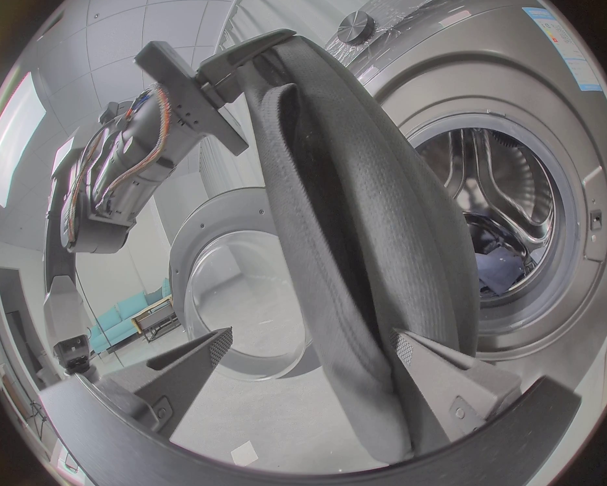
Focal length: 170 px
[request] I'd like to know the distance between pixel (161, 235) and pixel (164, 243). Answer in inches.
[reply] It's about 6.2 in.
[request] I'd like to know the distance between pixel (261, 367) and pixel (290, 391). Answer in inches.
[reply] It's about 15.4 in.
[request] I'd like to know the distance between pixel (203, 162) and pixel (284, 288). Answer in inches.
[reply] It's about 156.1 in.
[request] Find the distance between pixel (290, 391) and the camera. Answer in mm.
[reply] Somewhere near 539 mm.
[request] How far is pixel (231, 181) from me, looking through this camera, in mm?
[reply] It's roughly 2055 mm from the lens.
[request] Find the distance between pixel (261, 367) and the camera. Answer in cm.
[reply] I'd estimate 31.5 cm.
